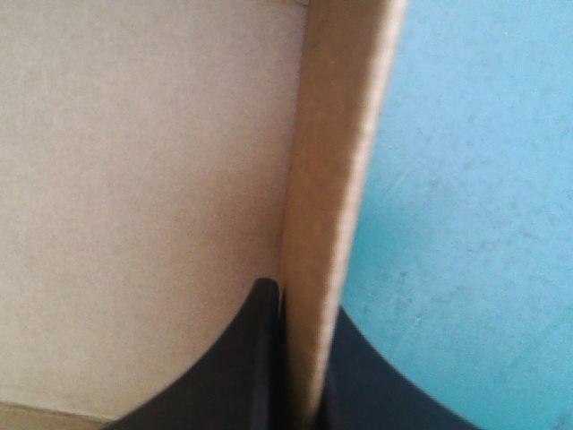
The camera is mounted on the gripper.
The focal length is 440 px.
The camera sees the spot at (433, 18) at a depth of 6.3 inches.
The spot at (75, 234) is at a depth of 6.8 inches.
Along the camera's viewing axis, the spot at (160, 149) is 6.5 inches out.
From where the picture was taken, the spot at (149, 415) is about 2.4 inches away.
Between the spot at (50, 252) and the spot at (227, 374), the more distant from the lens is the spot at (50, 252).
